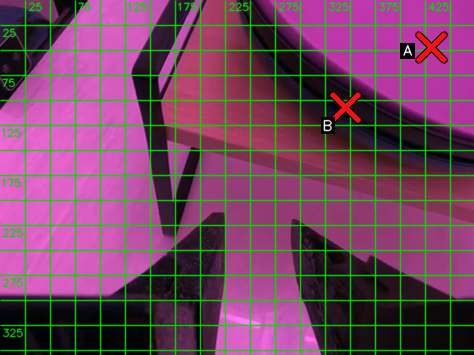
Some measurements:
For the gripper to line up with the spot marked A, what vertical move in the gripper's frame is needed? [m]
Up: 0.052 metres
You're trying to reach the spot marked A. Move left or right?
Right
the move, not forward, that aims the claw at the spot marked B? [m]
Right: 0.038 metres / up: 0.031 metres
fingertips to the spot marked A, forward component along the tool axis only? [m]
0.093 metres
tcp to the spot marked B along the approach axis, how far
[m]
0.037 metres
